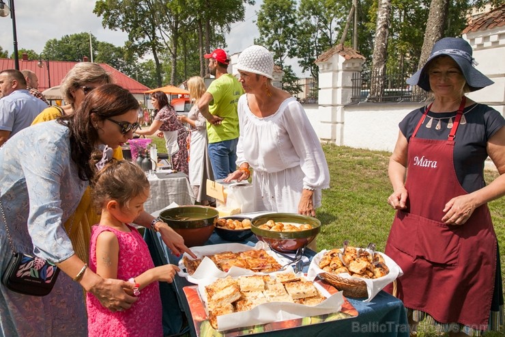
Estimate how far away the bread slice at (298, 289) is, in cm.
134.5
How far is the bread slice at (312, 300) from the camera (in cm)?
130.6
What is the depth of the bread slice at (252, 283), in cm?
140.5
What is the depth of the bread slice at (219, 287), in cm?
139.2
